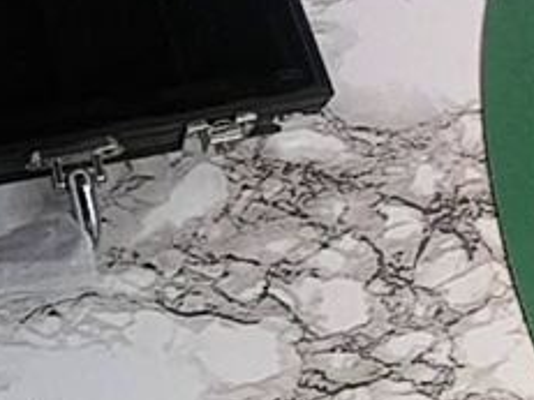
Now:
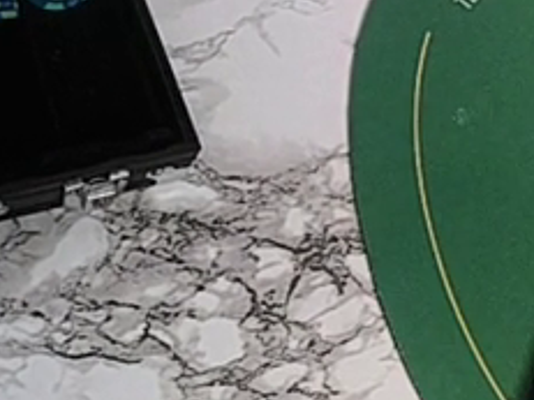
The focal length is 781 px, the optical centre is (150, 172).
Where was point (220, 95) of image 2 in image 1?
[349, 41]
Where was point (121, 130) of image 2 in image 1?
[247, 70]
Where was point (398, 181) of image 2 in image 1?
[531, 143]
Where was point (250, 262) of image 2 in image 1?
[378, 220]
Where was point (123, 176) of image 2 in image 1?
[250, 120]
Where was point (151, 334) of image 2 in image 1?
[271, 293]
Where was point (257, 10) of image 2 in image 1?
out of view
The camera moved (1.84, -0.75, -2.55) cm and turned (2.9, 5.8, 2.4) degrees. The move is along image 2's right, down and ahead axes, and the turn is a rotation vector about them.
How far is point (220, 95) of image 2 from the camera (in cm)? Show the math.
In image 1: (349, 41)
Lens distortion: too large to triangulate
Depth by eye: about 37.6 cm
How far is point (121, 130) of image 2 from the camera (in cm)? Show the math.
In image 1: (247, 70)
Lens distortion: small
Corrected for the turn = (247, 70) rotated by (-2.9, -5.8, -2.4) degrees = (164, 108)
Disparity in x = 164 - 121 = 43 px
Pixels from centre = 164 - 150 = 14 px
Depth = (focal length * move right - pixels from centre * move ahead) / disparity = (781 * 1.84 - 14 * (-2.55)) / 43 = (1437.04 - (-35.7)) / 43 = 1472.74 / 43 = 34.2 cm
